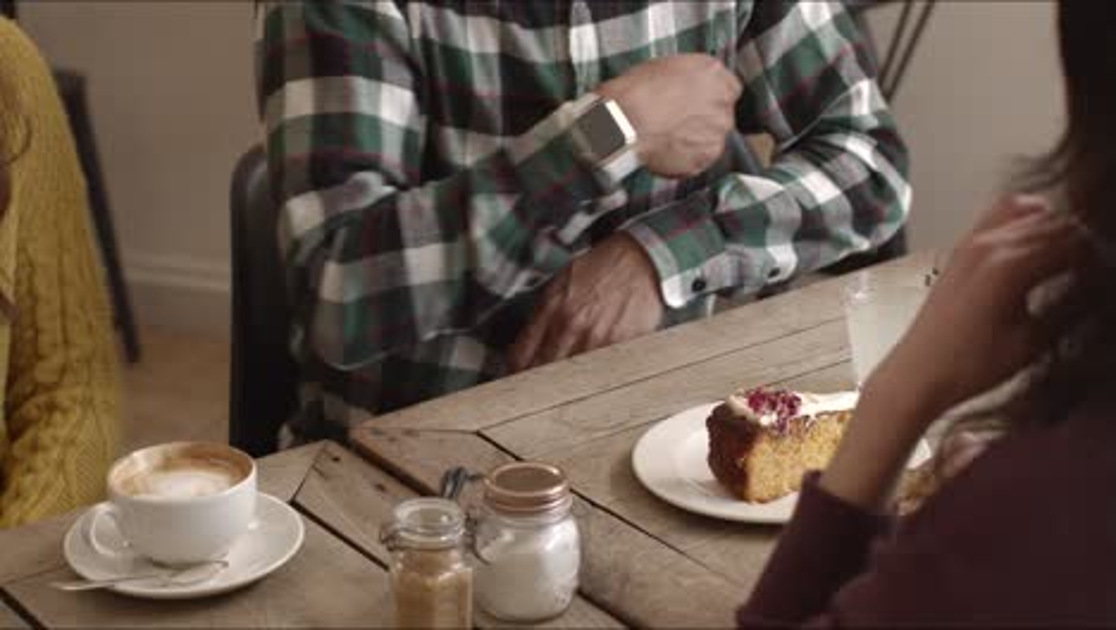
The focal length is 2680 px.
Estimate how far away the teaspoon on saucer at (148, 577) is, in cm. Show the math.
Endpoints: (53, 587), (229, 564)
True span ≈ 11.1 cm
Span in the image = √((229 - 53)² + (587 - 564)²) = 177 px
Distance from the camera = focal length · true span / span in the image = 2680 · 11.1 / 177 = 168.1 cm
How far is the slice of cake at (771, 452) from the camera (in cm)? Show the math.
Endpoints: (705, 422), (848, 422)
True span ≈ 9.7 cm
Span in the image = 848 - 705 = 143 px
Distance from the camera = focal length · true span / span in the image = 2680 · 9.7 / 143 = 181.8 cm
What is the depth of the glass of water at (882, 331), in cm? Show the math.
Endpoints: (931, 270), (855, 381)
True span ≈ 9.9 cm
Span in the image = √((931 - 855)² + (381 - 270)²) = 135 px
Distance from the camera = focal length · true span / span in the image = 2680 · 9.9 / 135 = 196.5 cm
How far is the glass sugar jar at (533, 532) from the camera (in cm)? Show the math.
Endpoints: (525, 461), (525, 622)
True span ≈ 9.8 cm
Span in the image = 622 - 461 = 161 px
Distance from the camera = focal length · true span / span in the image = 2680 · 9.8 / 161 = 163.1 cm
